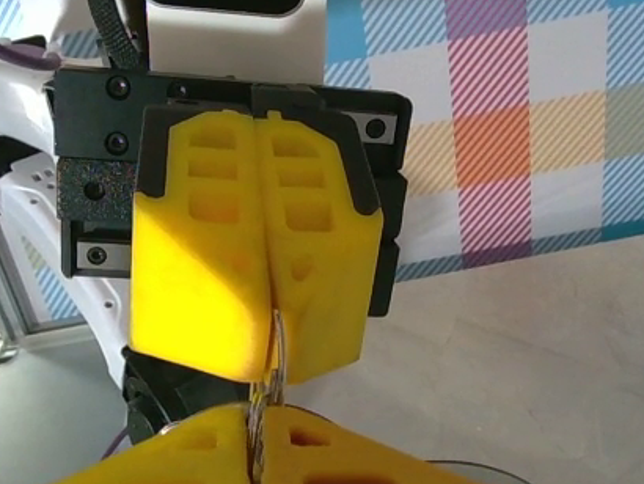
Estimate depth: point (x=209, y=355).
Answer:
4.2 inches.
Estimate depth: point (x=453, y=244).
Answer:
31.0 inches.
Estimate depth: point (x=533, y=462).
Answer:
19.0 inches.
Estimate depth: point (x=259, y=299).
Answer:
3.9 inches.
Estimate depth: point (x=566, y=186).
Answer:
30.6 inches.
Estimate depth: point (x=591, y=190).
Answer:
30.9 inches.
